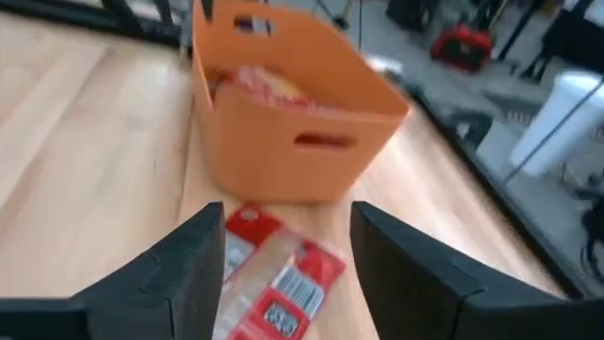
Input: How far to go forward till I'm level with the orange basket seen at [288, 153]? A rough figure will do. Tell me briefly.
Output: 8 inches more.
